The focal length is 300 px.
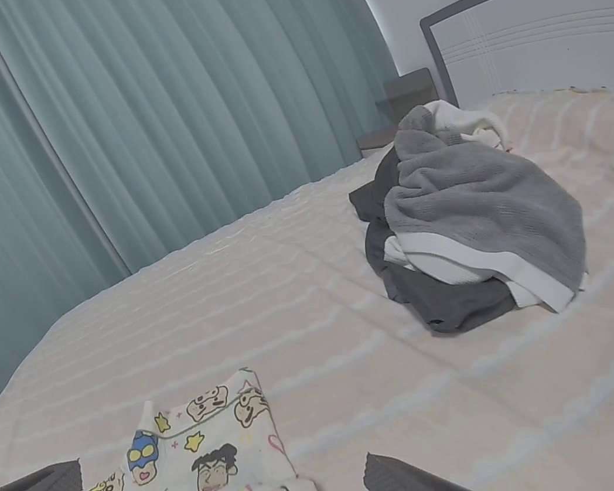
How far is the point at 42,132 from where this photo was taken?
1006 millimetres

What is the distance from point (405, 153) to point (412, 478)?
44.1cm

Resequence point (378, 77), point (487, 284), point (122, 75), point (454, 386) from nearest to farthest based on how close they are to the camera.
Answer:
point (454, 386), point (487, 284), point (122, 75), point (378, 77)

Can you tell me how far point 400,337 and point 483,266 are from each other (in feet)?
0.353

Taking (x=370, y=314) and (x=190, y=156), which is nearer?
(x=370, y=314)

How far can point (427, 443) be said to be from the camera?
0.186 metres

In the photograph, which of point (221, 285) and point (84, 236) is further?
point (84, 236)

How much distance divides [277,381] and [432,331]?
0.160 metres

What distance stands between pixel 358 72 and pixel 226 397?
5.497ft

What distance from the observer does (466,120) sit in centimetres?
43.7

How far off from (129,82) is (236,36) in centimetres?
51.1

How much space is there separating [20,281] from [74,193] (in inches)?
22.19

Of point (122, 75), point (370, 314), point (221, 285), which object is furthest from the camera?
point (122, 75)

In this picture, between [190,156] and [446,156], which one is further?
[190,156]

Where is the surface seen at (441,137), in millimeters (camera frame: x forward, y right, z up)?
(434, 193, 154)

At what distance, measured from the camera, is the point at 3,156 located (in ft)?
3.087

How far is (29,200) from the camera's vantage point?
3.375 feet

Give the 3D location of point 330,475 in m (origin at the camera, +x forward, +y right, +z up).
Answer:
(0.183, 0.026, -0.160)

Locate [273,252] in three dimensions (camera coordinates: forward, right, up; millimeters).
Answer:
(652, -70, -15)

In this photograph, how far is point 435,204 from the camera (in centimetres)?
35.1

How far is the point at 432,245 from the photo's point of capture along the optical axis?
332 mm

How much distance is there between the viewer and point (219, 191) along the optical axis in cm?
136.4

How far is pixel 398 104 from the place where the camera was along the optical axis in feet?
5.241
